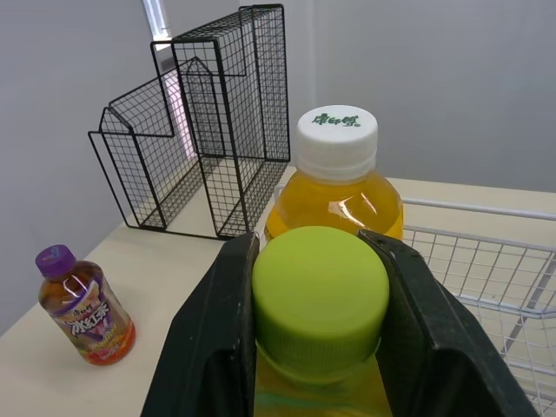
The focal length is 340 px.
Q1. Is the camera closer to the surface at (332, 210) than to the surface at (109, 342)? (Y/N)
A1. Y

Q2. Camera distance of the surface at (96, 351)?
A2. 14 inches

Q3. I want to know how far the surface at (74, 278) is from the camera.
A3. 13 inches

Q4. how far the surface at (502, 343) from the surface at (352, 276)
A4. 14 inches

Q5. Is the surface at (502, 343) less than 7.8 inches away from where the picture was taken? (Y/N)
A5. N

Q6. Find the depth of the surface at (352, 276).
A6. 3 inches

